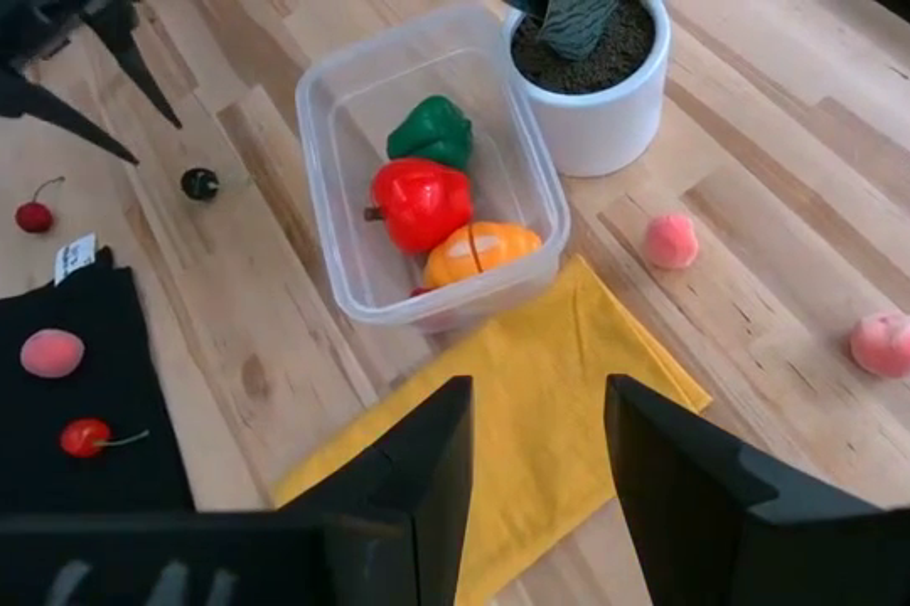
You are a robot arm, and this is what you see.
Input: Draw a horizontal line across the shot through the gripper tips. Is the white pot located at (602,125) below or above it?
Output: above
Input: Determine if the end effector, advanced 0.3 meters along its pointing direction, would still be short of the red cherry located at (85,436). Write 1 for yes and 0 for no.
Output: 0
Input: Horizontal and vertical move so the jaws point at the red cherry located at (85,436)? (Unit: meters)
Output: 0.27 meters to the left, then 0.15 meters down
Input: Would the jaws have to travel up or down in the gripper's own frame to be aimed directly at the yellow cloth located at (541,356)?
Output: down
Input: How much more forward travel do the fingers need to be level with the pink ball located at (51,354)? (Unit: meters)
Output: 0.24 meters
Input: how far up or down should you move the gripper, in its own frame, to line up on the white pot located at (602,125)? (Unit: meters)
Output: 0.04 meters up
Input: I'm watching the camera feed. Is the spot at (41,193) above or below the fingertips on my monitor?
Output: above
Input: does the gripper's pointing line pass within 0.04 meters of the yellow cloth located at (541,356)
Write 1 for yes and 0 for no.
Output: 0
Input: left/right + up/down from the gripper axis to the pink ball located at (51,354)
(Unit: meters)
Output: 0.31 meters to the left, then 0.11 meters down
